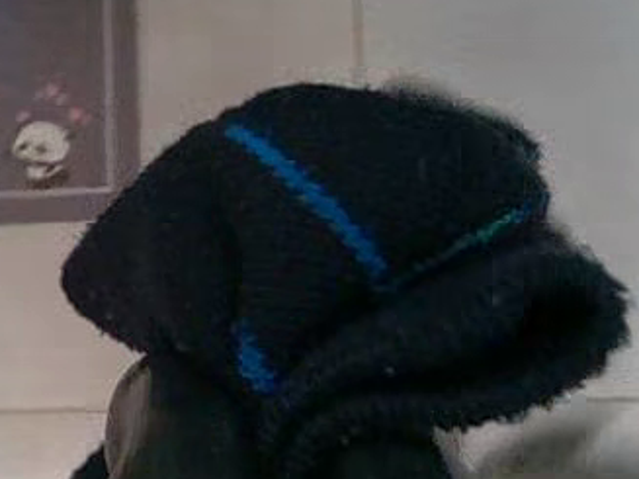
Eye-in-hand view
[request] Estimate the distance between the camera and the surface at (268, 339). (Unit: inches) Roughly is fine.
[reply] 3
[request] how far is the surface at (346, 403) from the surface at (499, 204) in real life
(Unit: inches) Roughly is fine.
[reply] 1
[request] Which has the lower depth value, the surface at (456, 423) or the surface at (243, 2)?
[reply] surface at (456, 423)
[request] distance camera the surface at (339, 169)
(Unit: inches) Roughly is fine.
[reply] 3
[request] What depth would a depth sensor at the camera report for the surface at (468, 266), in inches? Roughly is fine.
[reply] 3
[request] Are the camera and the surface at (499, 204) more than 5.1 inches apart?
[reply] No.
